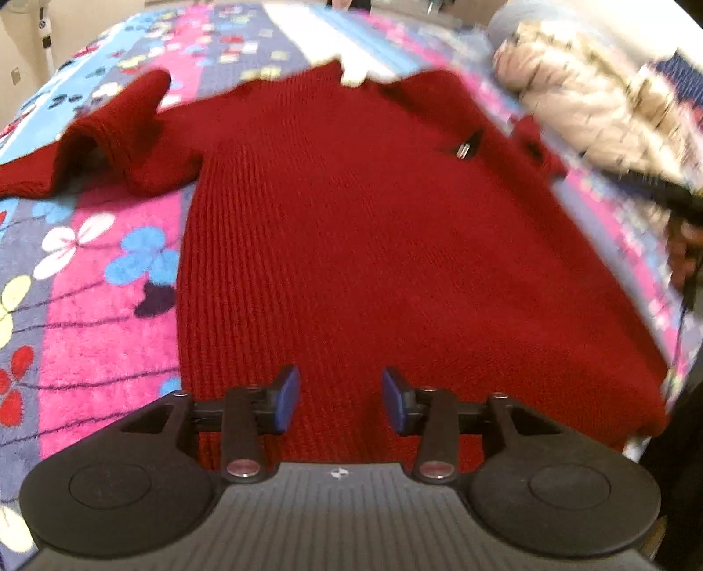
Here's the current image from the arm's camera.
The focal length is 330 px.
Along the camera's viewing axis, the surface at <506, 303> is 24.2 cm out.
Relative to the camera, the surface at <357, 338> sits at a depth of 19.7 cm.
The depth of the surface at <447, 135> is 38.9 cm.
